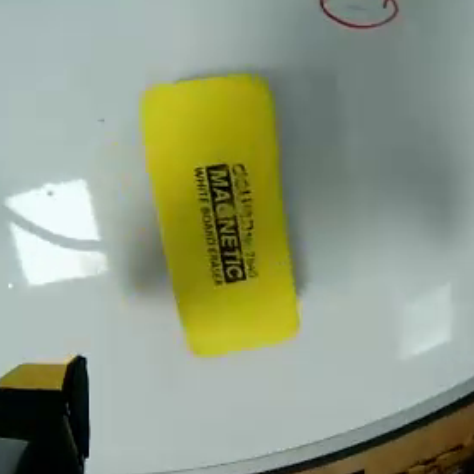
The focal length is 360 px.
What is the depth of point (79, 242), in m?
0.140
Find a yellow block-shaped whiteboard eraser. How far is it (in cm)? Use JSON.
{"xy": [207, 130], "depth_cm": 12.3}
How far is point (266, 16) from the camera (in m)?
0.147
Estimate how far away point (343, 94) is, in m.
0.164
